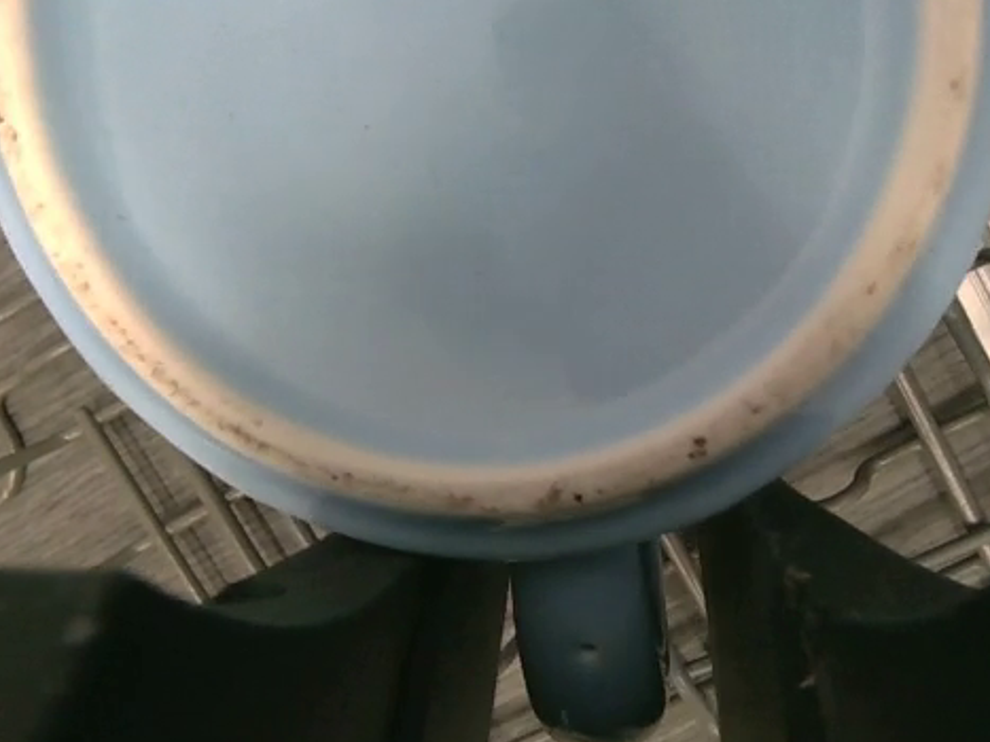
What's the spacing between the jaw tips and the light blue cup at (x=480, y=140) in cm? Digits only. -> 8.5
